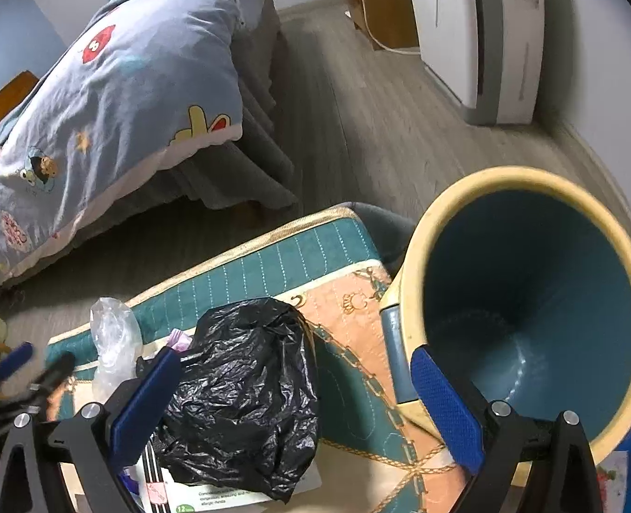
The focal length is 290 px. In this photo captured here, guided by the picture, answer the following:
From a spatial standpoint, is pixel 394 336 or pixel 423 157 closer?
pixel 394 336

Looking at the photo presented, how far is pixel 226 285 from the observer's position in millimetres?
260

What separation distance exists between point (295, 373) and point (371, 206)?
0.224 meters

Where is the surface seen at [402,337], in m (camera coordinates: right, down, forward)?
(0.056, 0.051, 0.171)

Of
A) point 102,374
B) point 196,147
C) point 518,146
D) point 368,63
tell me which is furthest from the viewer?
point 368,63

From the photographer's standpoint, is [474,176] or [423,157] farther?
[423,157]

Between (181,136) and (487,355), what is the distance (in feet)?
1.675

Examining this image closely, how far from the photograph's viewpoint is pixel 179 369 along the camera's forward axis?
100mm

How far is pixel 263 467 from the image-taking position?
0.333 feet

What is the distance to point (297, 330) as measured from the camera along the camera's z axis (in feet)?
0.547

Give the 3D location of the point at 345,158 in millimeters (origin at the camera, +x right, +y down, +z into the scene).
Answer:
(72, -232, 652)

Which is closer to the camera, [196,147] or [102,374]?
[102,374]

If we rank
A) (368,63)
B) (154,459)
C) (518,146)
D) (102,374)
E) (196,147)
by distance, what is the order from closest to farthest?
(154,459) < (102,374) < (196,147) < (518,146) < (368,63)

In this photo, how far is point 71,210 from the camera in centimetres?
41.1

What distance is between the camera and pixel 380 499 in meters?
0.139

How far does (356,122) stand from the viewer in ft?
2.361

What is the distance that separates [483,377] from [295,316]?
1.084 feet

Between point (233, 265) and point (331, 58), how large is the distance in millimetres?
1158

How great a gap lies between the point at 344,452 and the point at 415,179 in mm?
540

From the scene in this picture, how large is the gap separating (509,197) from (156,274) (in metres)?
0.706

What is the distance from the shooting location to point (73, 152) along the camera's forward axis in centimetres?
33.2

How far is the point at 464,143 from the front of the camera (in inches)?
23.33

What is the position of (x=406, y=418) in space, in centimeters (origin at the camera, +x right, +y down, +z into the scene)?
(6.4, 10.9, 16.5)
